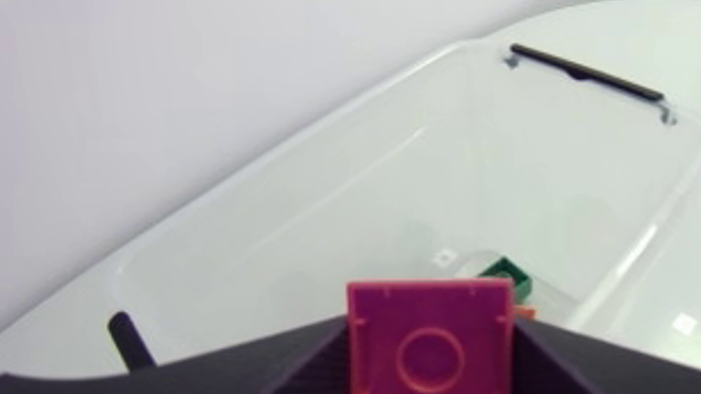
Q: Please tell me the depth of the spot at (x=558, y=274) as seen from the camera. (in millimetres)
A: approximately 380 millimetres
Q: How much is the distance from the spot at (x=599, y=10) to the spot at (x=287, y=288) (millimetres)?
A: approximately 694 millimetres
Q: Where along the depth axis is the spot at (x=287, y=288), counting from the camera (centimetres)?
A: approximately 31.0 centimetres
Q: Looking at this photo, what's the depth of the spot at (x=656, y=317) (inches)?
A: approximately 13.0 inches
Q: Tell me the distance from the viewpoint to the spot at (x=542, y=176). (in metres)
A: approximately 0.339 metres
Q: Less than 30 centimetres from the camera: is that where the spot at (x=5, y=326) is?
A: nope
